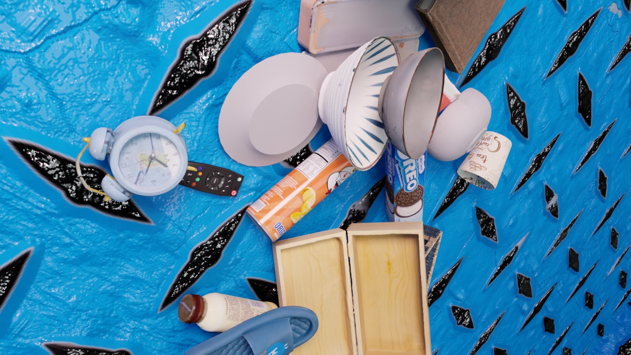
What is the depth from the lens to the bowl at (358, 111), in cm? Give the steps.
Edges: (379, 36), (359, 170)
True size across the view ≈ 18.3 cm
Apparent size = √((379 - 359)² + (170 - 36)²) = 135 px
Focal length ≈ 450 px
Depth = focal length · true size / apparent size = 450 · 18.3 / 135 = 61.0 cm
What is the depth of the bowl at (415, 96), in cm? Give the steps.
Edges: (432, 47), (410, 158)
True size across the view ≈ 15.1 cm
Apparent size = √((432 - 410)² + (158 - 47)²) = 113 px
Depth = focal length · true size / apparent size = 450 · 15.1 / 113 = 60.1 cm
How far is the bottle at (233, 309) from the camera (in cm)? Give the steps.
Edges: (178, 306), (277, 306)
True size across the view ≈ 15.1 cm
Apparent size = 277 - 178 = 99 px
Depth = focal length · true size / apparent size = 450 · 15.1 / 99 = 68.6 cm
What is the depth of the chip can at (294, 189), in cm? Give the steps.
Edges: (259, 226), (344, 155)
True size across the view ≈ 16.6 cm
Apparent size = √((344 - 259)² + (226 - 155)²) = 111 px
Depth = focal length · true size / apparent size = 450 · 16.6 / 111 = 67.3 cm
